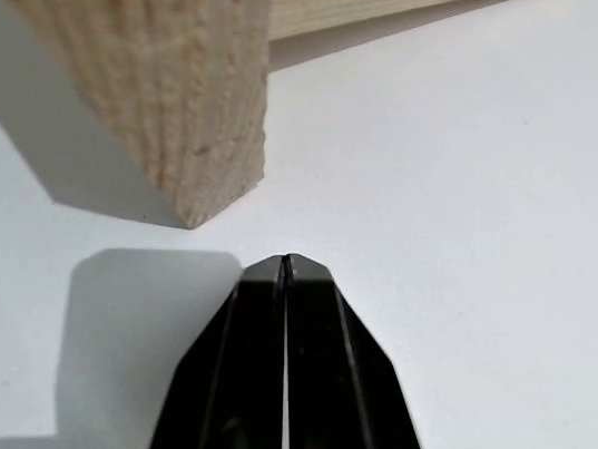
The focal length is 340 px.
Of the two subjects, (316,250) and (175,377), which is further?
(316,250)

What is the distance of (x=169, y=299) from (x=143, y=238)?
0.02m

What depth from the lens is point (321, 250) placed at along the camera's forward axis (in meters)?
0.11

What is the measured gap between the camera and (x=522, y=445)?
10.3 cm

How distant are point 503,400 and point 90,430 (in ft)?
0.40

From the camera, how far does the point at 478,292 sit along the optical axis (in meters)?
0.12

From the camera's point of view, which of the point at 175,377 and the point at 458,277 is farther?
the point at 458,277

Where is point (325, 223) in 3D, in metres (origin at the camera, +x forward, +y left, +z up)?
(0.118, -0.009, 0.000)

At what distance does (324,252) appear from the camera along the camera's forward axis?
0.374 feet

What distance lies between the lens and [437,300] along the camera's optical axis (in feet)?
0.38

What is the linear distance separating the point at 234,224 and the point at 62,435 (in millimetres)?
71

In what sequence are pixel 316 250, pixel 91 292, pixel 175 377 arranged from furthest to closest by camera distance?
1. pixel 316 250
2. pixel 91 292
3. pixel 175 377

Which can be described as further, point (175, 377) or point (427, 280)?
point (427, 280)

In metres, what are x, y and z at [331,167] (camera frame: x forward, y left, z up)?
(0.127, -0.012, 0.021)

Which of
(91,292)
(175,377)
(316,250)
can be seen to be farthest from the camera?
(316,250)

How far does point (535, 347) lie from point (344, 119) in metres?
0.11

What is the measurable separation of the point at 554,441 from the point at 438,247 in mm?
70

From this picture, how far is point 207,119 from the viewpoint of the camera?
7.0 cm

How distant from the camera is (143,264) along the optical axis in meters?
0.10

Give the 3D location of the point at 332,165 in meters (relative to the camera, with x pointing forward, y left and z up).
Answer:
(0.127, -0.012, 0.022)

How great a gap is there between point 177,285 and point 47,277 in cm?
3.5

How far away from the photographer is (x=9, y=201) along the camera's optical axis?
9.6cm

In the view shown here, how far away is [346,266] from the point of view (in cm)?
11.4
